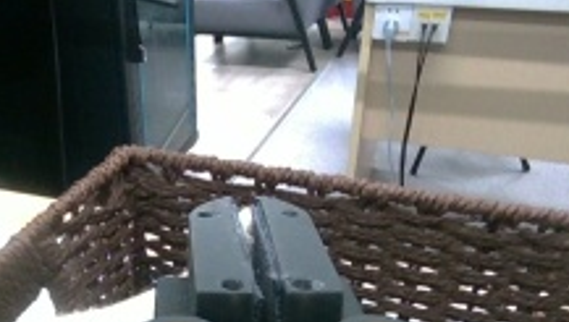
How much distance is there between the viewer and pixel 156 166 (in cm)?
30.0

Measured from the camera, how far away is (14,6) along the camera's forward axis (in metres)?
1.283

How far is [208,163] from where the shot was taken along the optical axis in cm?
29.3

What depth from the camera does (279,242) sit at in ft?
0.305

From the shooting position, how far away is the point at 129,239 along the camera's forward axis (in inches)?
12.06

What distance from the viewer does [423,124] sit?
4.950 ft

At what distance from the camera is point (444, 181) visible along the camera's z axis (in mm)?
2032

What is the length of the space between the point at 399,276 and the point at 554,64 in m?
1.243

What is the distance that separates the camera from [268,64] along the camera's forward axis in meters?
3.372

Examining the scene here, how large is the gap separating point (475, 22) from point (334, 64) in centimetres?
202.7

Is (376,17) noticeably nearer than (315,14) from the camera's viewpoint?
Yes

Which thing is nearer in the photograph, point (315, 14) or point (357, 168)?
point (357, 168)

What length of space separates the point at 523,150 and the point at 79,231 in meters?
1.385

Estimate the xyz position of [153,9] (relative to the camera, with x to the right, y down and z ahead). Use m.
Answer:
(-0.367, -0.420, 1.586)

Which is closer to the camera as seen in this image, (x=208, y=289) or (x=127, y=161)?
(x=208, y=289)

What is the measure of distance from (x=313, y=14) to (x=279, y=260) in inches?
128.47

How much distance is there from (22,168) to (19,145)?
0.237 feet

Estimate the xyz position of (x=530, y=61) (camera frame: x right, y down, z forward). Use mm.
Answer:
(540, -217, 1392)

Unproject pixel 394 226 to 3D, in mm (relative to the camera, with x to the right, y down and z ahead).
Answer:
(51, 32, 281)

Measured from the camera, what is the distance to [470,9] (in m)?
1.379

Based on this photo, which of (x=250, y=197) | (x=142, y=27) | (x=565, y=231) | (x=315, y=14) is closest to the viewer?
(x=565, y=231)

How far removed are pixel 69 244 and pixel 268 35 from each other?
2991mm

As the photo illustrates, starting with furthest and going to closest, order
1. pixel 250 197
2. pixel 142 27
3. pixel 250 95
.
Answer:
1. pixel 250 95
2. pixel 142 27
3. pixel 250 197
